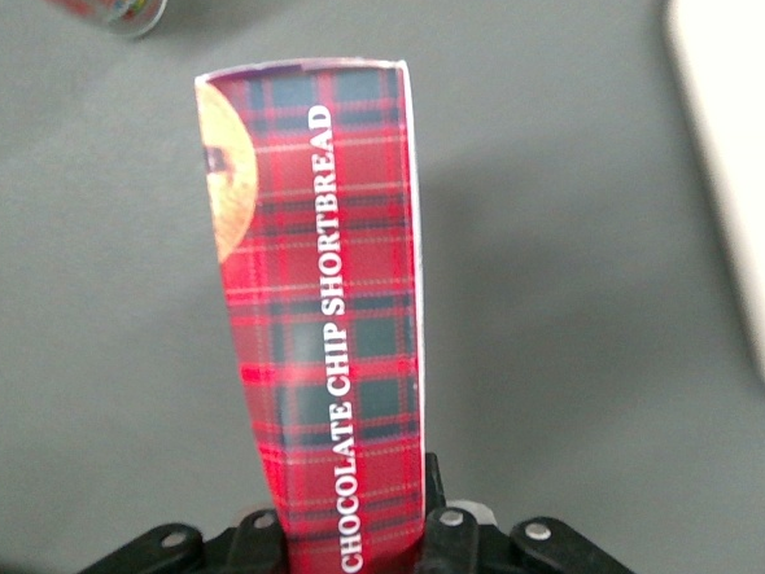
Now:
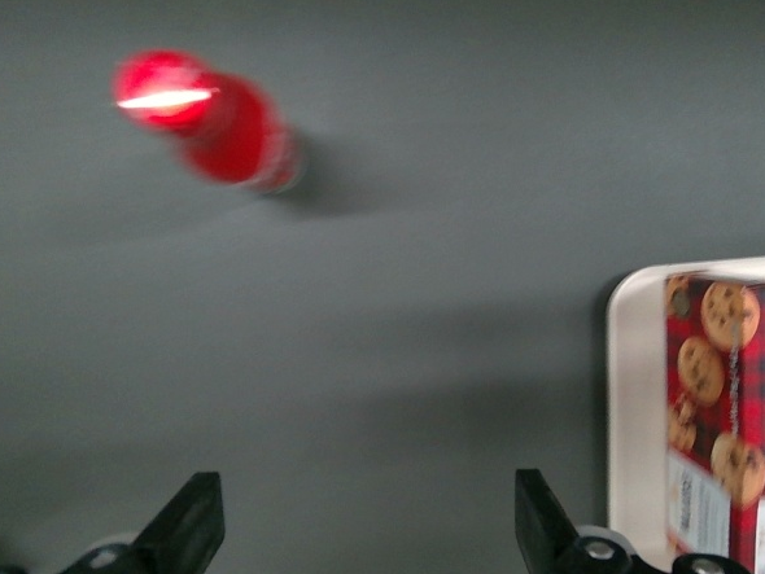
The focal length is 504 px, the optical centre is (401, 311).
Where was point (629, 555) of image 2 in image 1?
on the gripper
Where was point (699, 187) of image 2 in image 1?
out of view
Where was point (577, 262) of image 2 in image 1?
out of view
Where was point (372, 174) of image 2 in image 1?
out of view
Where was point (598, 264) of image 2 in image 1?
out of view
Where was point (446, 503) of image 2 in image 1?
[577, 328]
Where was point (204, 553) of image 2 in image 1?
on the gripper
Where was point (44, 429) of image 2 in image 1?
[59, 383]
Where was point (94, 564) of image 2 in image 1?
on the gripper
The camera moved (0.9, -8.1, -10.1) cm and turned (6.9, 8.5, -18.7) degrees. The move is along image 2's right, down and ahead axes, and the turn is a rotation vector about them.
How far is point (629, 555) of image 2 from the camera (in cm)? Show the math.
Same point in image 1: it moves with the camera, so can't triangulate
Estimated depth ≈ 10.5 cm
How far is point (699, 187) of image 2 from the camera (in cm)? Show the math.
Same point in image 1: out of view, so can't triangulate
Estimated depth ≈ 37.2 cm
